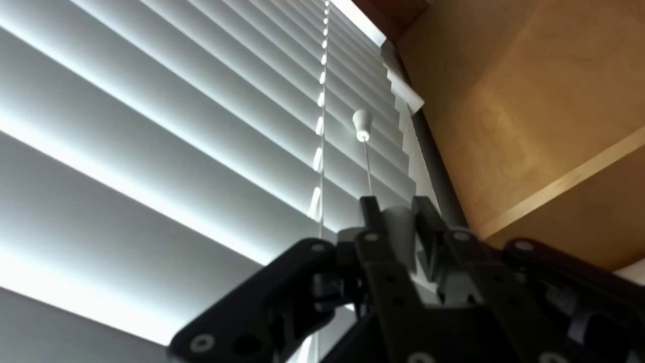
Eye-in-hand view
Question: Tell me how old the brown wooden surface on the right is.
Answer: Can't tell from the photo

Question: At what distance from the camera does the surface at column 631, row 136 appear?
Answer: 46.2 centimetres.

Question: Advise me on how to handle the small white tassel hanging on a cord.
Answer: Grip it lightly and avoid yanking

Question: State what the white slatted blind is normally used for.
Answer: Controlling light and privacy

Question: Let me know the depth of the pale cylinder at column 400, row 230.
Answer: 15.9 centimetres.

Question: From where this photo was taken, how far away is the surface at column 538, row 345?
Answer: 7.2 centimetres.

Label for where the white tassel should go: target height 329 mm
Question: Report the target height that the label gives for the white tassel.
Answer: The label gives a target height of 329 mm.

